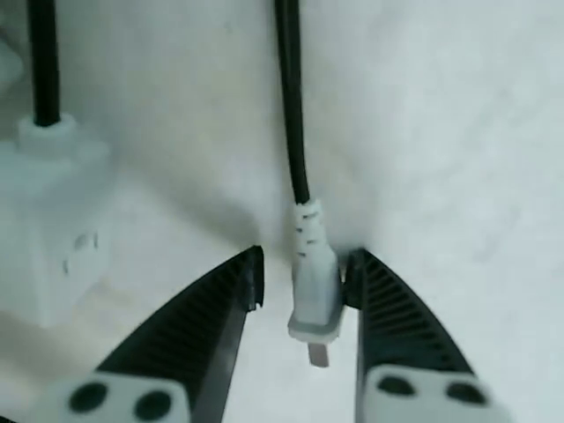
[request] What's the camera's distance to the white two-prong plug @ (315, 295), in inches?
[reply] From where the picture was taken, the white two-prong plug @ (315, 295) is about 4.5 in away.
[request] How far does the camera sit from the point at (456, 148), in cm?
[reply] The distance between the lens and the point at (456, 148) is 9.2 cm.
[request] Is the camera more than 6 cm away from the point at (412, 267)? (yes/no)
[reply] Yes
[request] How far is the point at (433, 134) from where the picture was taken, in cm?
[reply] The estimated depth of the point at (433, 134) from the camera is 9.1 cm.
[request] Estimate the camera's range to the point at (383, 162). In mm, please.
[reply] In camera coordinates, the point at (383, 162) has a depth of 97 mm.
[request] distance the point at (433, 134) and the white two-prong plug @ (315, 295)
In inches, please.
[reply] In the real scene, the point at (433, 134) and the white two-prong plug @ (315, 295) are separated by 2.1 in, point to point.
